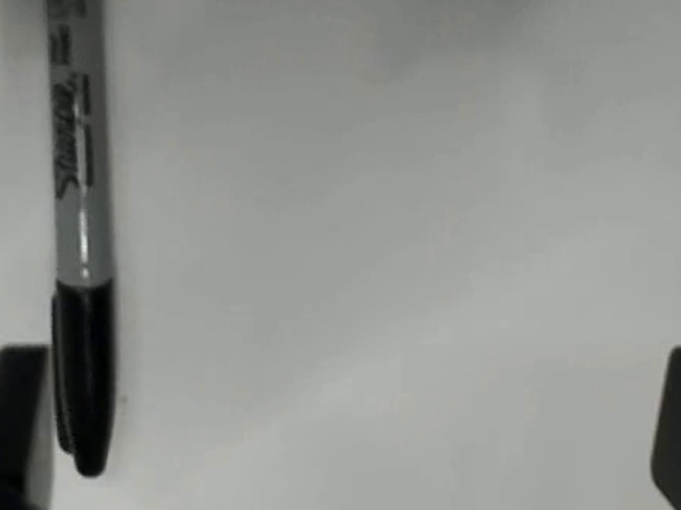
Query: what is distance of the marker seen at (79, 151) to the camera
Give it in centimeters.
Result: 23.2 centimeters from the camera.
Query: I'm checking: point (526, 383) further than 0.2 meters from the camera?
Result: yes
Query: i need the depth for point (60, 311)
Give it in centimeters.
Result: 24.8 centimeters or so.
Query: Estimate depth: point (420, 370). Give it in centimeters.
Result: 27.4 centimeters.
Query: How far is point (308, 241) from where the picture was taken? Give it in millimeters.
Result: Point (308, 241) sits about 257 millimeters away.
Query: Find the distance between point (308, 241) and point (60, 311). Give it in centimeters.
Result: It's about 5.8 centimeters.
